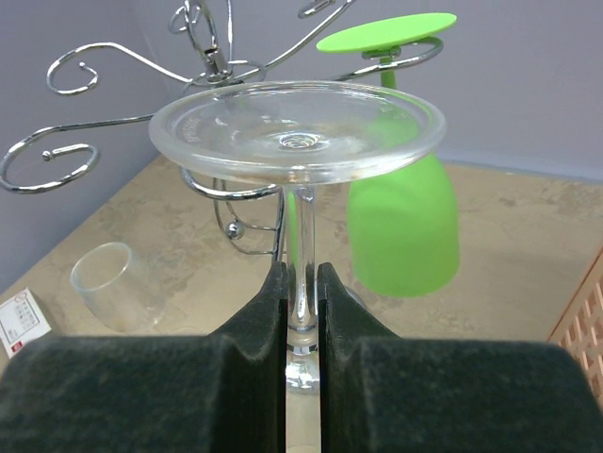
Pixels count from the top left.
What's the camera's distance to the spot at pixel x=119, y=165, in cm? Format: JSON
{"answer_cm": 79}
The spot at pixel x=521, y=142 is less than 100 cm from camera, true? Format: JSON
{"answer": true}
The spot at pixel x=220, y=236 or the spot at pixel x=265, y=356: which one is farther away from the camera? Format: JSON
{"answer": "spot at pixel x=220, y=236"}
Find which of the spot at pixel x=382, y=269 and the spot at pixel x=381, y=65 lies farther from the camera. Format: JSON
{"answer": "spot at pixel x=382, y=269"}
Compute the depth of the spot at pixel x=353, y=216 in camera coordinates. [cm] Format: JSON
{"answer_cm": 25}
What distance is there between the spot at pixel x=381, y=65 and the spot at pixel x=220, y=236, in cm? Format: JSON
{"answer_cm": 46}
